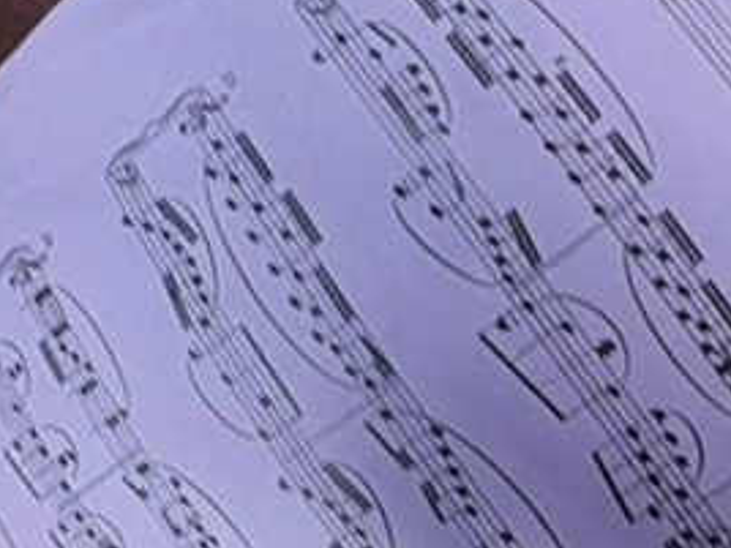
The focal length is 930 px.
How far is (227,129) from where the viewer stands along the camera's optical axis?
0.506 ft

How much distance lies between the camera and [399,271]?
0.144 metres

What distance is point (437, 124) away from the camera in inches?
5.60

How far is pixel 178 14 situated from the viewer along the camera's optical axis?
0.515 ft

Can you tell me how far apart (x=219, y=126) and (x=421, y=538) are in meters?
0.076

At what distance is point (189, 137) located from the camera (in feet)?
0.513

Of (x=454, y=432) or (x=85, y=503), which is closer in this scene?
(x=454, y=432)

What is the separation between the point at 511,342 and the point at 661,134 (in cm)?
3.8

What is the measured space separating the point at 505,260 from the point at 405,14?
0.139 ft

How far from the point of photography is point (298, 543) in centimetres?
15.0

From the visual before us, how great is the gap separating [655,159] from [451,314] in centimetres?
3.9

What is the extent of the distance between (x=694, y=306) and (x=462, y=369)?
0.036 metres

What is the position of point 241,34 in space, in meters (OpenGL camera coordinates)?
(-0.021, 0.041, -0.153)

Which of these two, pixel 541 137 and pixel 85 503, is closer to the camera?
pixel 541 137

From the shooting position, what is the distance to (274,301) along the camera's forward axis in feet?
0.497

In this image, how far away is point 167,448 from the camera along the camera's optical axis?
0.518 feet

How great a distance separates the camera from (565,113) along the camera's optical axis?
0.136 m

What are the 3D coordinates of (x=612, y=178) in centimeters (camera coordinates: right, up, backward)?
(3.7, 1.4, -13.3)

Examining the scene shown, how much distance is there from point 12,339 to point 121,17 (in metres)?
0.064

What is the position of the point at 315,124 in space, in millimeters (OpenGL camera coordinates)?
(-8, 24, -149)

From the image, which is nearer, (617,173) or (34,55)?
(617,173)
